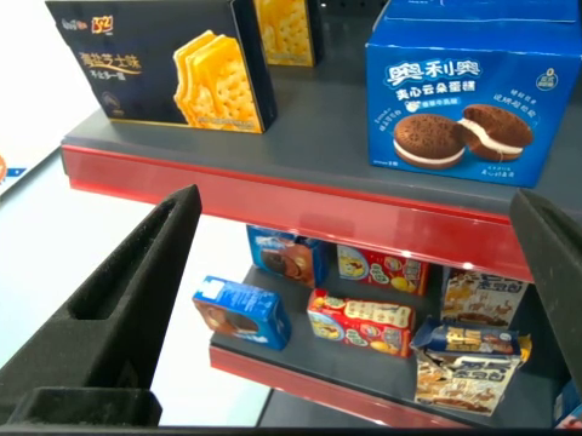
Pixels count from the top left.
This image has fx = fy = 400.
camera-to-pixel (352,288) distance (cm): 69.7
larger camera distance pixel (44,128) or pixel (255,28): pixel (44,128)
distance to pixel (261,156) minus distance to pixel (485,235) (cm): 6.9
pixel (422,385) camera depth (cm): 50.9
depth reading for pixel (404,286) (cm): 66.3
